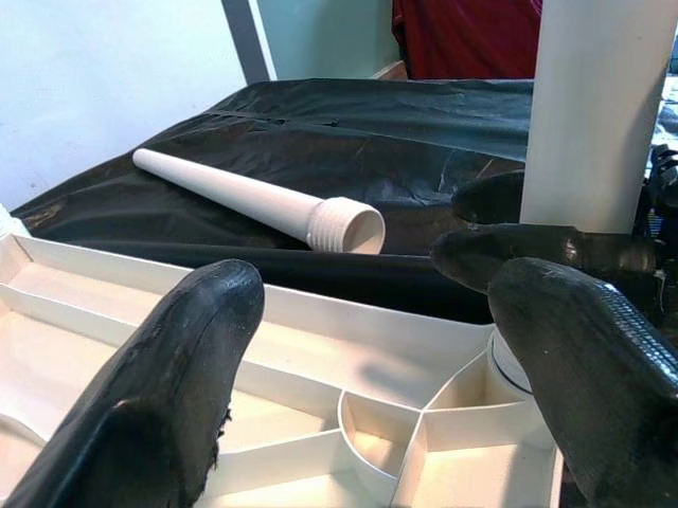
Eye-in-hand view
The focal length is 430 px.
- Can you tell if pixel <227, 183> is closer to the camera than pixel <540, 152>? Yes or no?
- No.
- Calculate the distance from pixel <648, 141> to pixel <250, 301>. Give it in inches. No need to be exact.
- 5 inches.
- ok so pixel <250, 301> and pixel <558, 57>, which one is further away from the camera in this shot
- Pixel <558, 57>.
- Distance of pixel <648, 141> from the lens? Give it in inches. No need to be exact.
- 5 inches.
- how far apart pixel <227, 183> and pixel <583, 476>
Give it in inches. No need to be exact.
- 13 inches.
